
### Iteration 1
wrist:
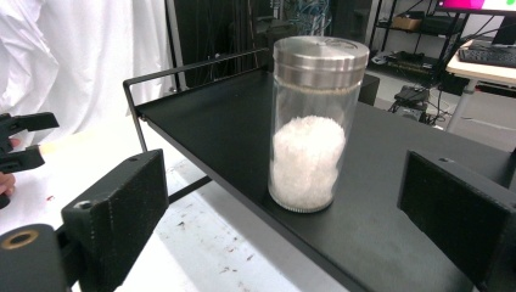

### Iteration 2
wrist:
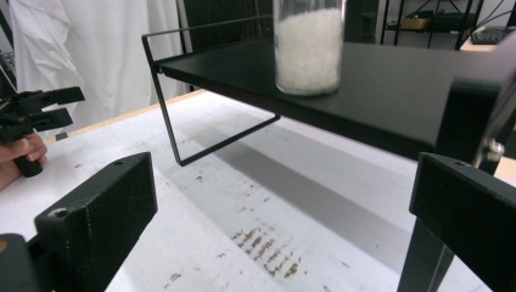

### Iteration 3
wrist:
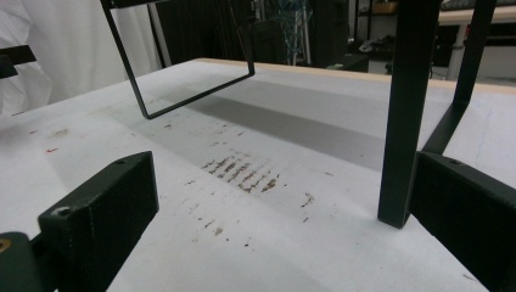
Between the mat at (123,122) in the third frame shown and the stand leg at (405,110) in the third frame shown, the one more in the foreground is the stand leg.
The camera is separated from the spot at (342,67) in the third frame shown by 154.7 centimeters.
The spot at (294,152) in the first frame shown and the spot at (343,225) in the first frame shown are 5.9 centimeters apart.
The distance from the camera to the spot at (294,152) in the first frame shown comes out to 14.9 centimeters.
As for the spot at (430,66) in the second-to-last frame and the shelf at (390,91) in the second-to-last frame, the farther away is the spot at (430,66) in the second-to-last frame.
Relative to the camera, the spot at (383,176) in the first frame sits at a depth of 20.2 centimeters.
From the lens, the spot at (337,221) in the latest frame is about 16.8 centimeters away.
